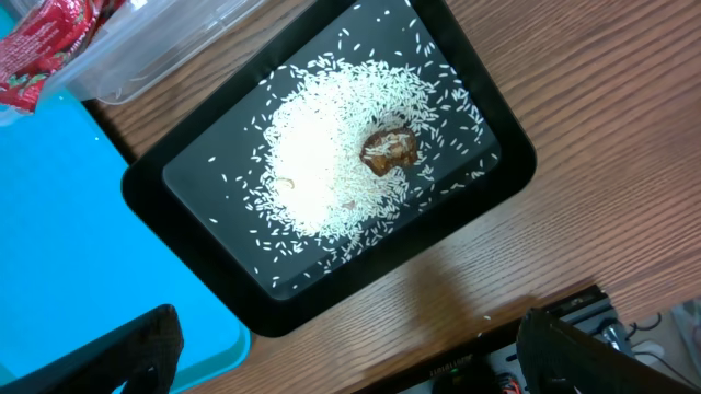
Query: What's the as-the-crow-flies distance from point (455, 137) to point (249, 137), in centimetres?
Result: I'd say 16.6cm.
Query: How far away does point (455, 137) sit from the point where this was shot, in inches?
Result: Depth: 11.1in.
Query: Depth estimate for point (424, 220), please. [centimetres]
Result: Looks like 30.3cm.
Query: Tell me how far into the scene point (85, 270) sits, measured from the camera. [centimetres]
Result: Depth: 34.4cm.
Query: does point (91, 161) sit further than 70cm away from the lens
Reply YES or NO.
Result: NO.
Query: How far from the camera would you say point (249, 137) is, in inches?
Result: Maybe 11.5in.
